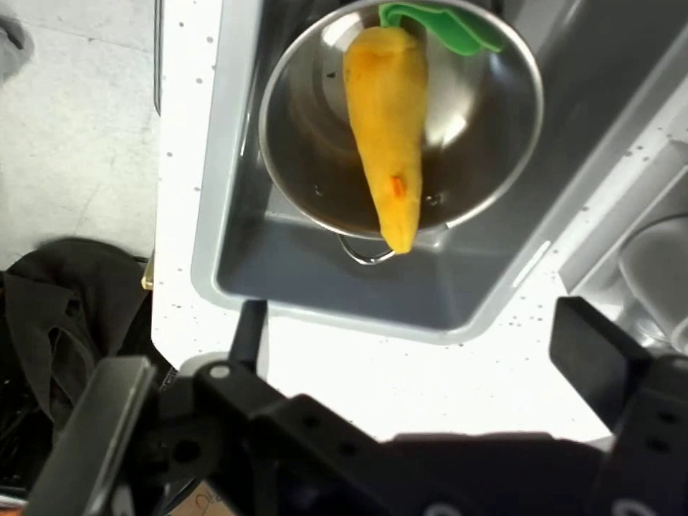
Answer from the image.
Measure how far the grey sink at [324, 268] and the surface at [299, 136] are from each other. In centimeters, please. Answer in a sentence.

The segment joining the grey sink at [324, 268] and the surface at [299, 136] has a length of 10.0 centimeters.

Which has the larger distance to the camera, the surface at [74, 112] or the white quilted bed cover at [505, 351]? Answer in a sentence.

I can't answer that: there isn't a white quilted bed cover in the photo.

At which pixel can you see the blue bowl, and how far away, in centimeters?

I can't spot any blue bowl.

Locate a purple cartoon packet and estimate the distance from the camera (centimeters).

I can't find the purple cartoon packet in this picture.

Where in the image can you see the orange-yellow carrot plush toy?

[387, 122]

